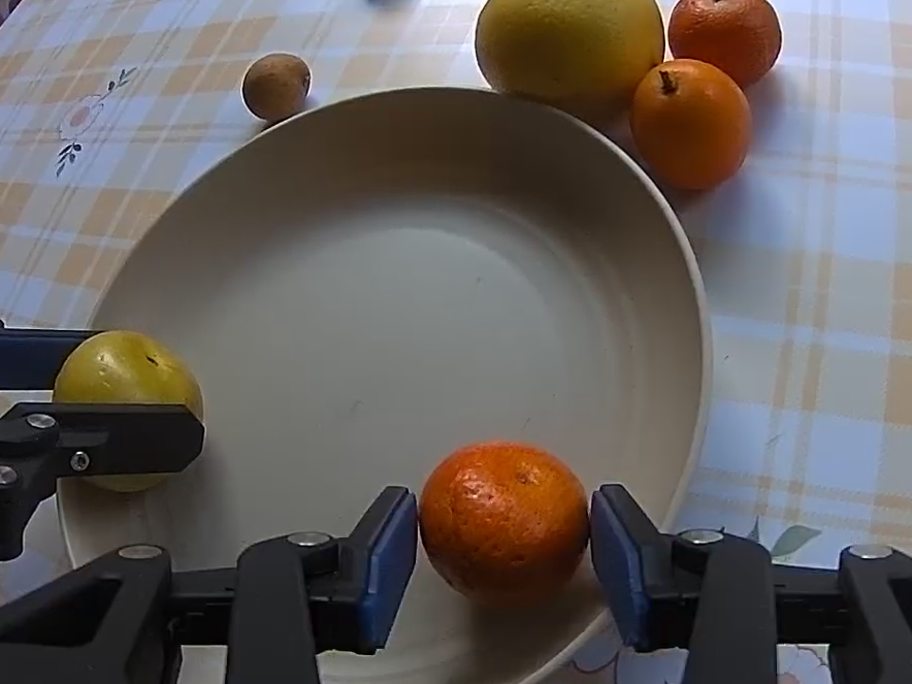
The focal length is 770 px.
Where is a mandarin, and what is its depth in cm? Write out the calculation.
Location: (505, 521)
Edges: (501, 605), (506, 442)
Span in pixels = √((506 - 501)² + (605 - 442)²) = 163 px
Actual span ≈ 3.1 cm
Depth = focal length · actual span / span in pixels = 770 · 3.1 / 163 = 14.6 cm
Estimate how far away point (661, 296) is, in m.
0.194
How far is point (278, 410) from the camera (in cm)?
22.8
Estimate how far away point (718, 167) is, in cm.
21.1
